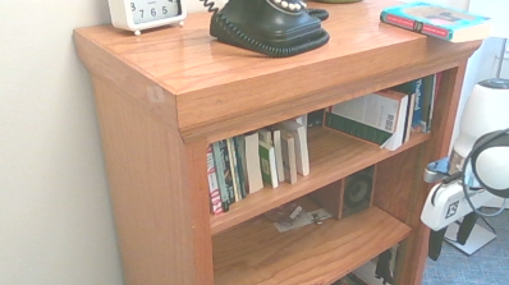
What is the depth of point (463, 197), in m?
0.893
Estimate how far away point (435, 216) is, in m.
0.862
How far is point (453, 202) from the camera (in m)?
0.876
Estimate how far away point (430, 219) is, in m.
0.871
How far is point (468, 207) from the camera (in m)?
0.920
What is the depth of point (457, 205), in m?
0.885
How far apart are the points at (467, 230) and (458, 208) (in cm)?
11.9
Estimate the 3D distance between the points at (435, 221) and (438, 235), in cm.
6.9
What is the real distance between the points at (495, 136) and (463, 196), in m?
0.190
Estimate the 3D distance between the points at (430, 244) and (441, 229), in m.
0.056
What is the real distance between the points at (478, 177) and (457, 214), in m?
0.170
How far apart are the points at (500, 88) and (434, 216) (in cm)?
23.3
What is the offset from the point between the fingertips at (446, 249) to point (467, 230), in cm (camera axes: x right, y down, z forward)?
4.0, -3.7, 0.1
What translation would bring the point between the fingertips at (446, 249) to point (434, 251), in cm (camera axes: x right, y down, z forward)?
-3.6, -0.6, -4.1
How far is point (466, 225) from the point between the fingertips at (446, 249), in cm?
5.9
